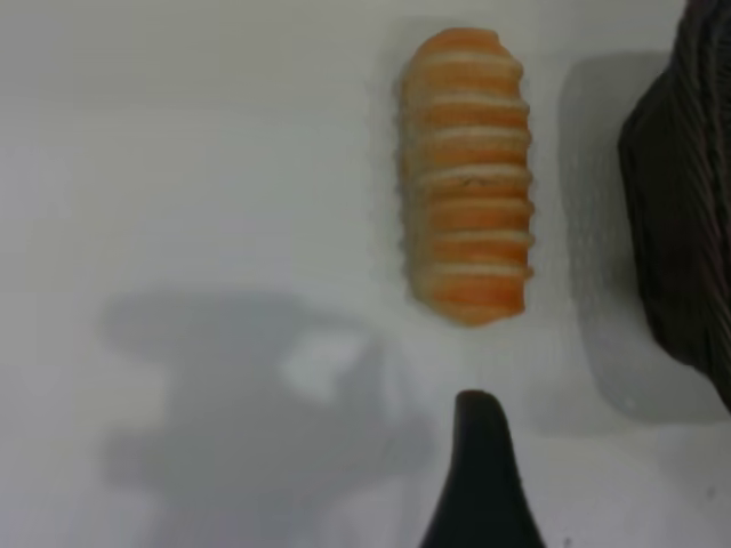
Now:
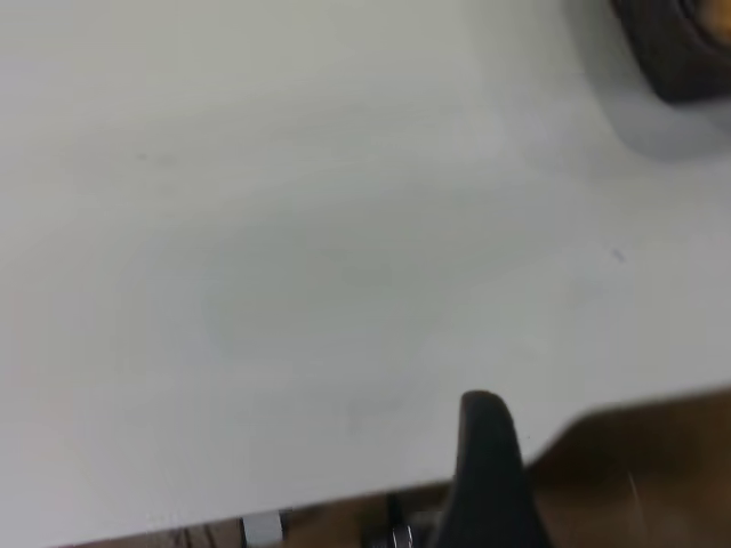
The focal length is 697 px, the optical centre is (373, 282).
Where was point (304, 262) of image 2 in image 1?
[180, 528]
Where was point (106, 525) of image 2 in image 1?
out of view
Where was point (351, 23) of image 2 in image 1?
[288, 167]
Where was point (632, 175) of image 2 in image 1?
[602, 436]
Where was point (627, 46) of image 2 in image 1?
[629, 255]
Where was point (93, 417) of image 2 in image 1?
out of view
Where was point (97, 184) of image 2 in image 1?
out of view
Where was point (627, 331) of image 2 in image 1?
out of view
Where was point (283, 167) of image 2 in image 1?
[168, 381]
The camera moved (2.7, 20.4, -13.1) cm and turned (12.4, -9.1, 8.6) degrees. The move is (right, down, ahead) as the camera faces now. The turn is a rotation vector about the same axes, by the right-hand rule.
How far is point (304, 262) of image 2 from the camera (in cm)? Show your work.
In image 1: (180, 528)
Lens distortion: small
Without the rotation = (180, 528) rotated by (-12.4, 9.1, -8.6) degrees = (334, 725)
Parallax in y = 725 − 262 = 463 px
Pixels from centre = 725 − 282 = 443 px
Depth = (focal length × move down − pixels from centre × move ahead) ÷ parallax = (697 × 20.4 − 443 × (-13.1)) ÷ 463 = (14218.8 − (-5803.3)) ÷ 463 = 20022.1 ÷ 463 = 43.2 cm
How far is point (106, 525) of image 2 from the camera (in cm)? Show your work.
In image 1: out of view, so can't triangulate
Depth ≈ 38.2 cm
